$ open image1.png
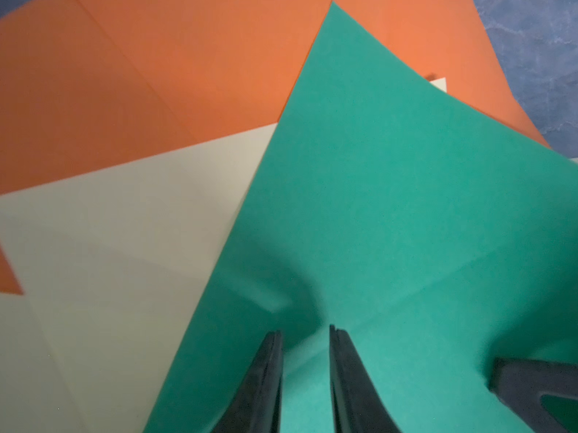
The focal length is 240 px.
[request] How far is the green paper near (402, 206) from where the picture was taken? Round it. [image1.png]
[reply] 5 inches.
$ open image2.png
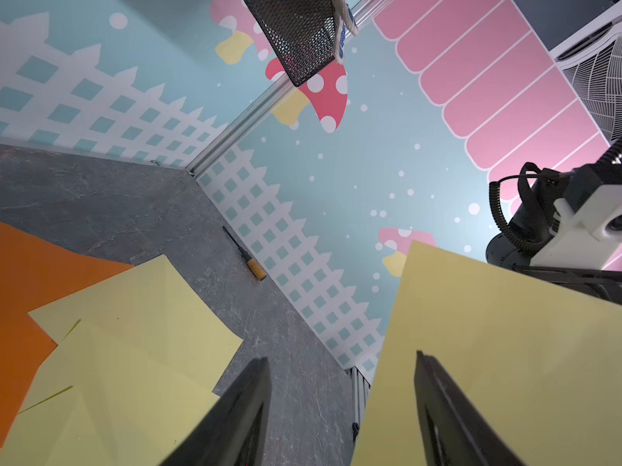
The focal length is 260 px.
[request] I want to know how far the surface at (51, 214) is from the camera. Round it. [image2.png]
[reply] 14 inches.
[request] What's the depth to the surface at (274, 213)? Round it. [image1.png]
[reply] 4 inches.
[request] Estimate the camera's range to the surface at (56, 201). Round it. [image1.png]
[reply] 3 inches.
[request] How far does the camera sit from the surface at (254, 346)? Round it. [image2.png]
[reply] 20 inches.
